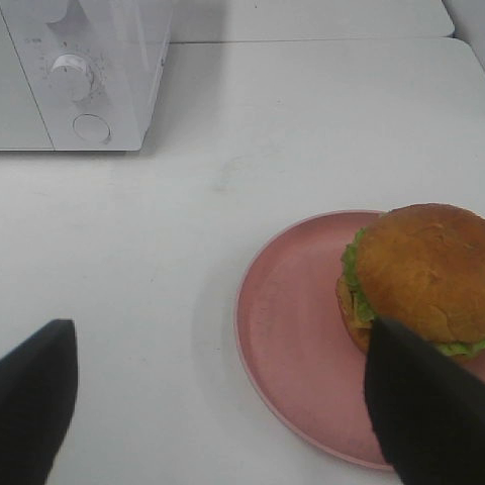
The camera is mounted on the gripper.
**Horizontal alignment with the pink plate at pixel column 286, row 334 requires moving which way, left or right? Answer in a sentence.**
To grasp the pink plate, the jaws have to slide right.

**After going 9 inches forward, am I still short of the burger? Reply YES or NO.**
NO

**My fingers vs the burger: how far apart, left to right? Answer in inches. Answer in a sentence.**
The lateral shift required before the jaws line up with the burger is 5.2 inches right.

